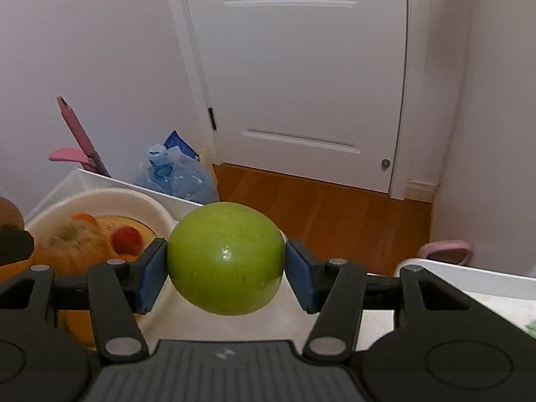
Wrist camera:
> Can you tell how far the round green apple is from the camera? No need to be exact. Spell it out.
Eleven centimetres
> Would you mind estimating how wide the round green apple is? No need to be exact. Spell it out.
Four centimetres
